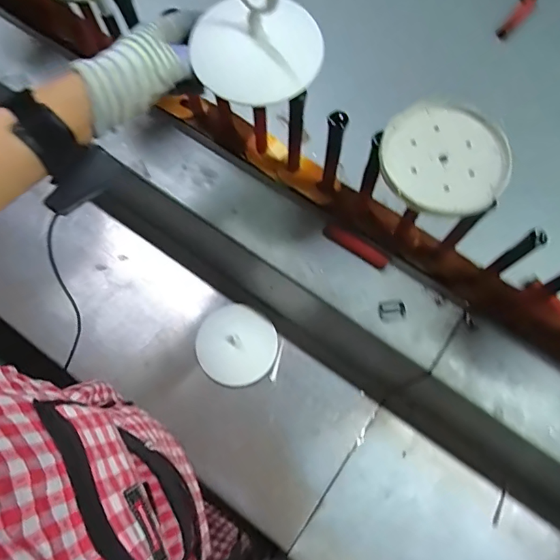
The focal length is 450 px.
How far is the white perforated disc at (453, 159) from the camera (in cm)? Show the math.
Edges: (379, 159), (511, 159)
Real size ≈ 11.8 cm
Size in the image = 511 − 379 = 132 px
Depth = focal length × real size / size in the image = 450 × 11.8 / 132 = 40.2 cm
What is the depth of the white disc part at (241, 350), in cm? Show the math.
Edges: (236, 303), (236, 388)
Real size ≈ 13.1 cm
Size in the image = 388 − 303 = 85 px
Depth = focal length × real size / size in the image = 450 × 13.1 / 85 = 69.4 cm
